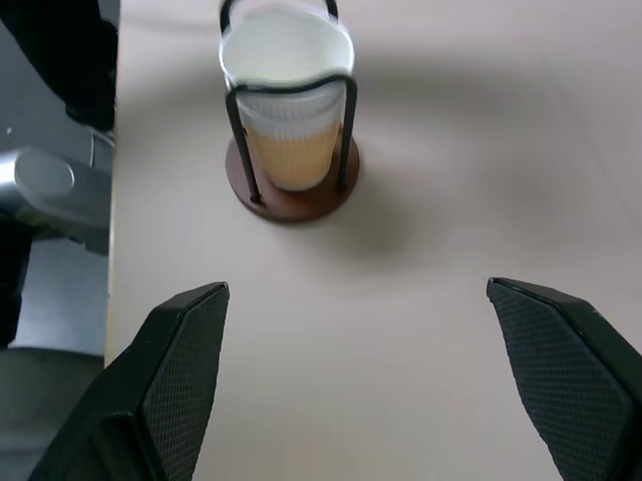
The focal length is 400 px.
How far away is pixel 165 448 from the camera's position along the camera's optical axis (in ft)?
0.213

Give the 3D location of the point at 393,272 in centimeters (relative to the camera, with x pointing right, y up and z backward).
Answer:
(5.5, -2.3, -27.6)

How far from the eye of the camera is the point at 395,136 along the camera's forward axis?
31.7 cm

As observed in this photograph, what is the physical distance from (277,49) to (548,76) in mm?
254

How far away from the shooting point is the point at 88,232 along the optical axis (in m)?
0.439

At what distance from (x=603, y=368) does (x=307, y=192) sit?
0.780 feet

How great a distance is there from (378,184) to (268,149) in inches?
3.83

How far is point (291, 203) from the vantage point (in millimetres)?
286

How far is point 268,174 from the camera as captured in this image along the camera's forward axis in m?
0.283

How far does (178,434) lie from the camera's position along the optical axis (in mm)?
70

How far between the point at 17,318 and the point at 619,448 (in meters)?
0.436

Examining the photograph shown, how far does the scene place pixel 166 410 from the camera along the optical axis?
65 millimetres

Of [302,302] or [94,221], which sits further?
[94,221]

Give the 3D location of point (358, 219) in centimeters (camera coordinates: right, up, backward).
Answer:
(3.2, 1.4, -29.0)

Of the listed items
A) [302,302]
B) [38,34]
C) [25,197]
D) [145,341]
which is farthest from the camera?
[38,34]

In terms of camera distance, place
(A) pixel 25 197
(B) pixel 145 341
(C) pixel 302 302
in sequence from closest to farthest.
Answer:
(B) pixel 145 341
(C) pixel 302 302
(A) pixel 25 197

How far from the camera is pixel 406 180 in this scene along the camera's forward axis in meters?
0.302

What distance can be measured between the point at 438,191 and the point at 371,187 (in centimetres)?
5.1

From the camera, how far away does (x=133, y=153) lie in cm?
30.9

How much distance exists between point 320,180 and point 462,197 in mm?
108

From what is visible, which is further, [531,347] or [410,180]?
[410,180]

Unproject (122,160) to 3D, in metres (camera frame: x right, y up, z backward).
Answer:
(-0.149, 0.061, -0.306)
